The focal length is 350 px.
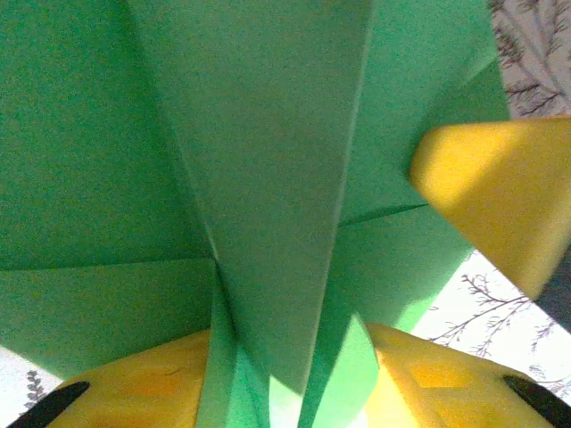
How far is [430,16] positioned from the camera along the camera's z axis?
0.267 feet

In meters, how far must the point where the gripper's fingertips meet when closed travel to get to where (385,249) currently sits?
0.035

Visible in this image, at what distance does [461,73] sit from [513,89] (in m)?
0.034

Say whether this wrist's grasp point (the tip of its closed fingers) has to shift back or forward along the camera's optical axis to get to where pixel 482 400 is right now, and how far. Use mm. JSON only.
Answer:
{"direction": "back", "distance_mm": 36}

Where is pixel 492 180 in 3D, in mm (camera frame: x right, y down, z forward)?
(41, -7, 70)

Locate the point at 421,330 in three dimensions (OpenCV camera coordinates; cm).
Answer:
(4.8, 4.2, 12.4)

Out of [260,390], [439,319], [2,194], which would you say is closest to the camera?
[2,194]

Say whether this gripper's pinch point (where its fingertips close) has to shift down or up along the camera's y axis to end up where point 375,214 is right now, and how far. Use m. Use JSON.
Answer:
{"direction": "up", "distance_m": 0.034}

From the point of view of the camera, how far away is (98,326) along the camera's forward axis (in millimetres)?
82

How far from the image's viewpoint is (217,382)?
0.249 ft

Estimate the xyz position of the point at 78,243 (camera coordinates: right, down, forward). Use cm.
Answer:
(-4.8, 0.7, 7.9)

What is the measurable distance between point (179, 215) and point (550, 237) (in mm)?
78

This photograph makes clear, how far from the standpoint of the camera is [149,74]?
0.077 meters

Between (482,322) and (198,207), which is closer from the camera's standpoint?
(198,207)

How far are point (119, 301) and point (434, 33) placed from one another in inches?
3.90

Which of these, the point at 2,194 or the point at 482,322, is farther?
the point at 482,322

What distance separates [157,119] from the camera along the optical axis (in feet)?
0.261

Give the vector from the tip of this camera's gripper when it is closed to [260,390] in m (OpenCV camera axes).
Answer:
(-0.009, 0.014, 0.001)

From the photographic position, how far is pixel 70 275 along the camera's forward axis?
0.258 feet

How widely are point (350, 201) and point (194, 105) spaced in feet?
0.144

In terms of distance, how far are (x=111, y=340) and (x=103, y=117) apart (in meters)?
0.052

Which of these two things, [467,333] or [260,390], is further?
[467,333]

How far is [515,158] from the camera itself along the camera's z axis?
6.6cm

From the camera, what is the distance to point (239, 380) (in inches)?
3.70

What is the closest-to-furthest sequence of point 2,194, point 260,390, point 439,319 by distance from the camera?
1. point 2,194
2. point 260,390
3. point 439,319

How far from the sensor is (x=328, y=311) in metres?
0.090
